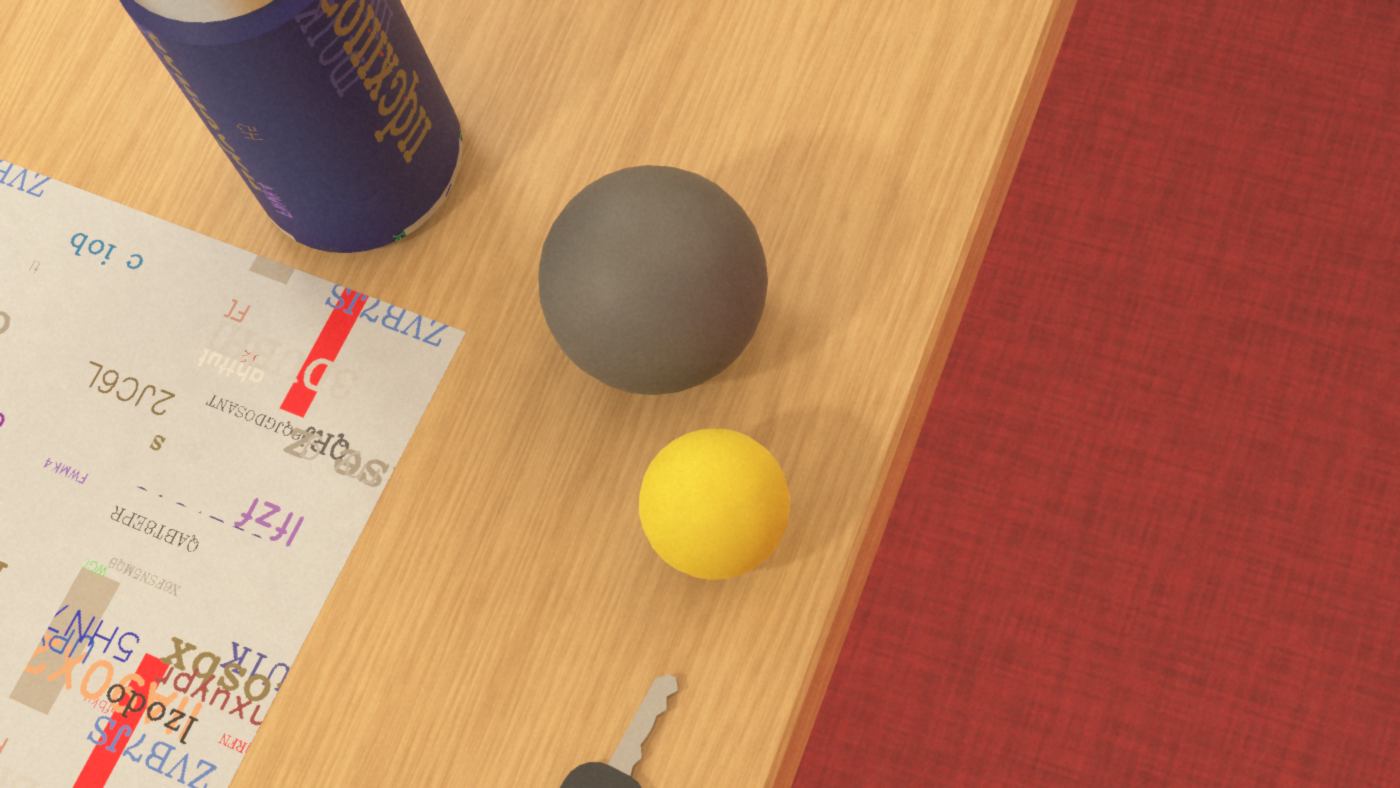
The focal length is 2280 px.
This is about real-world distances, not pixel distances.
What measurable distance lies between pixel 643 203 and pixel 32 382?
0.714 feet

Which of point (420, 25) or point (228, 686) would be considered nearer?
point (228, 686)

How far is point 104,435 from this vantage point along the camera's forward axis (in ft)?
2.32

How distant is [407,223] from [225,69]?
0.11 metres

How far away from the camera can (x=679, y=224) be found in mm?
633

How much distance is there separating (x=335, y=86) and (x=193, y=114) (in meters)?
0.13

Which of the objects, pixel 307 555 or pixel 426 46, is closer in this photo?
pixel 307 555

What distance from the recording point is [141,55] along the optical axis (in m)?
0.76

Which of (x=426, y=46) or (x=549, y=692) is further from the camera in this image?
(x=426, y=46)

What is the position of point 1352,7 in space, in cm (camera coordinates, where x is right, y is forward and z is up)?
(50.0, 174.3, 29.6)

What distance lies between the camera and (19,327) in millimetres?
727

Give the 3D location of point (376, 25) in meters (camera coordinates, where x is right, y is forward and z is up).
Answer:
(-0.090, 0.636, 0.103)

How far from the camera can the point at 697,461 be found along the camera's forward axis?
0.63 metres

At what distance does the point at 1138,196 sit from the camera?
170.8 centimetres

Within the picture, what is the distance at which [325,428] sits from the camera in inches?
27.42

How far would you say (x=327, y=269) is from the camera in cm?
71.9

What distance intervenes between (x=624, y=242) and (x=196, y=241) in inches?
6.77
